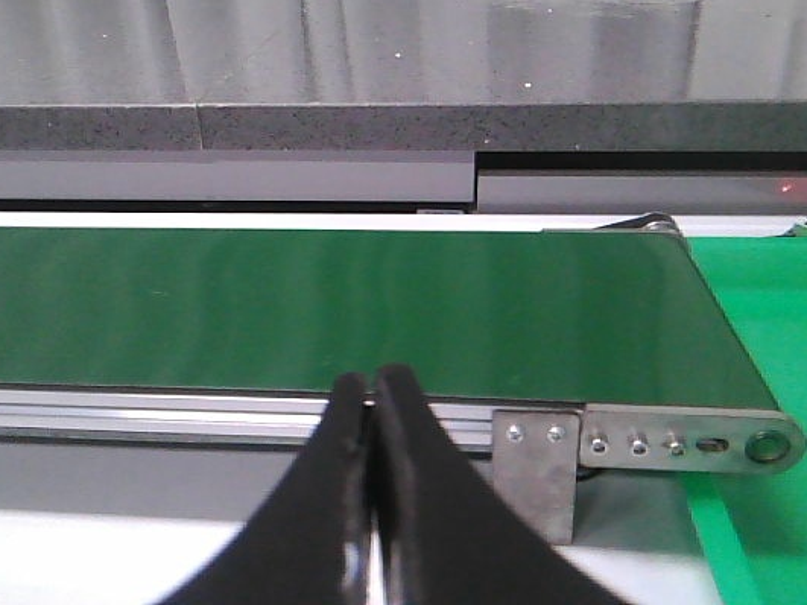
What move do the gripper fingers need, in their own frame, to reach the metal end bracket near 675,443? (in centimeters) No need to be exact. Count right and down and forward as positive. [+11, +10, +13]
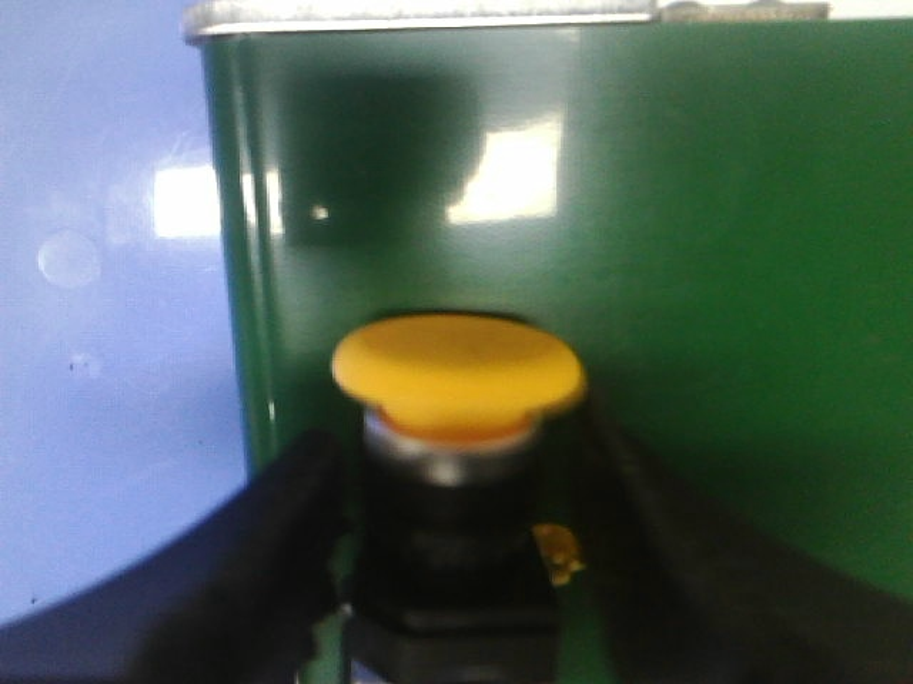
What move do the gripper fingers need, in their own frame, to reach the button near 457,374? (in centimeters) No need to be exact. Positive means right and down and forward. [+0, -3, -1]
